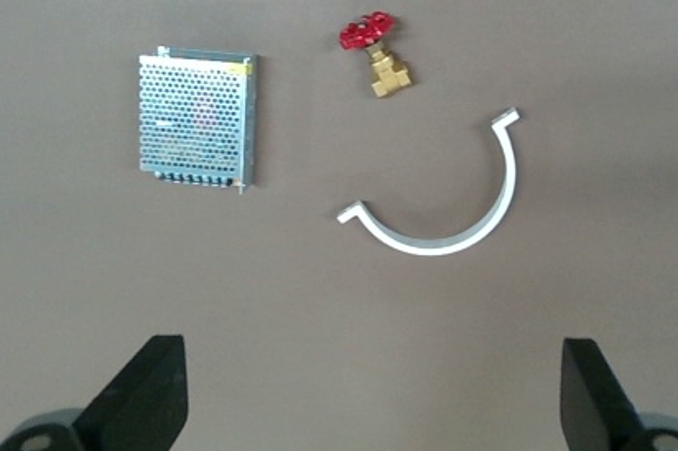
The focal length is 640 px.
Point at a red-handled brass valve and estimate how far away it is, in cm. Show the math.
Position in the image: (366, 33)
Endpoints: (360, 17), (395, 92)
Span in pixels = √((395 − 360)² + (92 − 17)²) = 83 px
Actual span ≈ 7.5 cm
Distance from the camera = focal length × actual span / span in pixels = 640 × 7.5 / 83 = 57.8 cm
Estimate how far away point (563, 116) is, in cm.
61.0
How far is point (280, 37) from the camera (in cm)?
61.0
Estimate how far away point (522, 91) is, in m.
0.608
